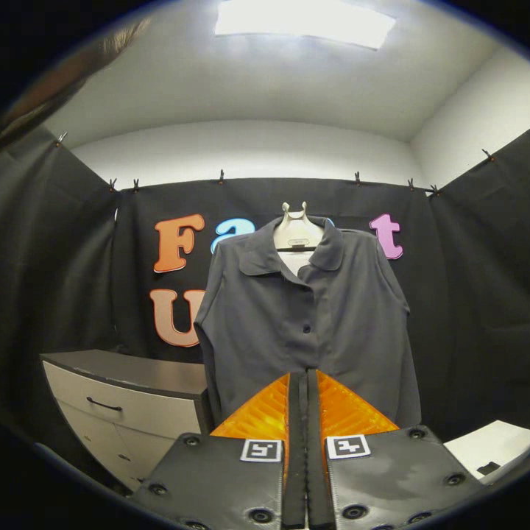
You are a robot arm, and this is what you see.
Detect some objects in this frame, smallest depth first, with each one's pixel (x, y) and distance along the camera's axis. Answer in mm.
- dark gray shirt: [344, 313], 525 mm
- white clothes hanger: [295, 232], 599 mm
- orange letter: [163, 299], 1136 mm
- orange letter: [174, 234], 1197 mm
- blue letter: [230, 227], 1242 mm
- black curtain: [420, 273], 1268 mm
- pink letter: [383, 226], 1285 mm

